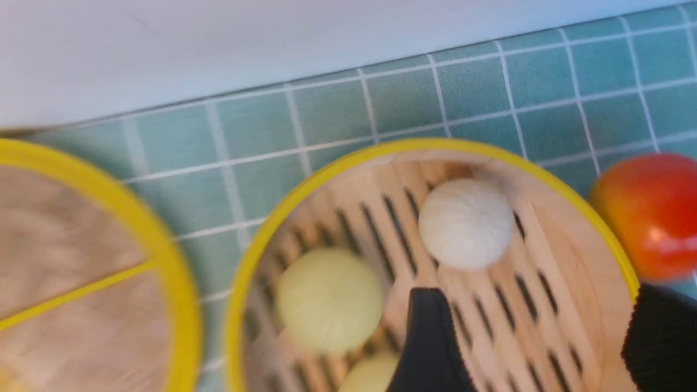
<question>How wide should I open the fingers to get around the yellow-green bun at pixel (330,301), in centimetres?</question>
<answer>5.4 centimetres</answer>
